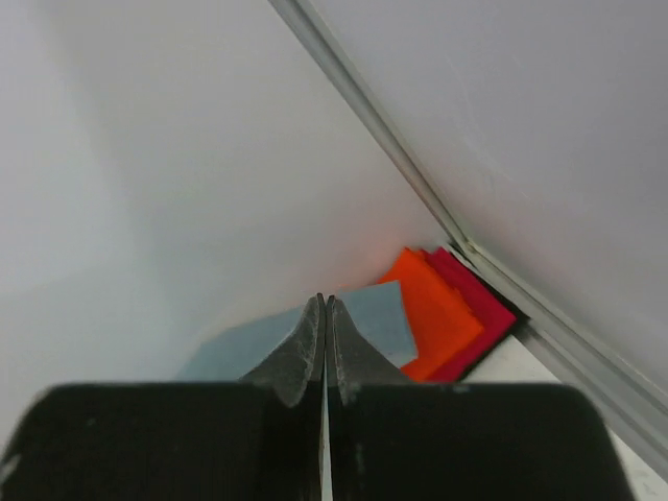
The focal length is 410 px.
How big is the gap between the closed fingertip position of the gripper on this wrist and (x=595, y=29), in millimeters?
148

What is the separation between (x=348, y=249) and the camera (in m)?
0.69

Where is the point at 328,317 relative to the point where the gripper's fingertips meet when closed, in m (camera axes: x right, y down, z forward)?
(0.001, -0.001, -0.025)

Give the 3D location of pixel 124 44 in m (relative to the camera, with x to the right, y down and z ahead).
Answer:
(-0.218, -0.217, 0.424)

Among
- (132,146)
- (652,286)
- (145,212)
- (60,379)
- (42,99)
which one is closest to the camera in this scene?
(652,286)

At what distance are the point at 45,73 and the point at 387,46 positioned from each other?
1.140 ft

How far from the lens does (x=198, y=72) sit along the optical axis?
463 millimetres

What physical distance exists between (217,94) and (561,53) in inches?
15.65

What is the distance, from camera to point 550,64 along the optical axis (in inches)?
7.56

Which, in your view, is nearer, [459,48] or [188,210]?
[459,48]

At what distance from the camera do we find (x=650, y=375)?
1.451 ft

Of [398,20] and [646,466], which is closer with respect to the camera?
[398,20]

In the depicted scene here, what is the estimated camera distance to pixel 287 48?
48.3 centimetres

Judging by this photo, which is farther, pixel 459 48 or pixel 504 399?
pixel 459 48

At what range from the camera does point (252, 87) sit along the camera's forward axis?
49.2 centimetres

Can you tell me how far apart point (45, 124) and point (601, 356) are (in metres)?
0.70

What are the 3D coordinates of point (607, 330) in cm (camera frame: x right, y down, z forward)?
(30.4, 8.7, 44.5)

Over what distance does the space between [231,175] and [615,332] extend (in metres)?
0.49

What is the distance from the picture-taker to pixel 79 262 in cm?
53.2

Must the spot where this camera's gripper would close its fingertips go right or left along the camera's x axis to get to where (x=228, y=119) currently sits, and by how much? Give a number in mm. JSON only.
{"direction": "left", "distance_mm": 127}

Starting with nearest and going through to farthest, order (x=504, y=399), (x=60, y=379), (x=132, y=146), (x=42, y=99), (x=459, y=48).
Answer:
1. (x=504, y=399)
2. (x=459, y=48)
3. (x=42, y=99)
4. (x=132, y=146)
5. (x=60, y=379)

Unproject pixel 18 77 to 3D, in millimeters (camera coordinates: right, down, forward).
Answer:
(-316, -175, 407)

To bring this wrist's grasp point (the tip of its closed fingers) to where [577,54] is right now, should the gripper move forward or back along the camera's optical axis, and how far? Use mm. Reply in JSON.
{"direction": "forward", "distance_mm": 24}

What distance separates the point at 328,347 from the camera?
100mm

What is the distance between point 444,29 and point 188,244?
0.45 m

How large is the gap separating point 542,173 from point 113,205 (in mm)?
478

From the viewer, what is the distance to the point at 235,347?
0.70 metres
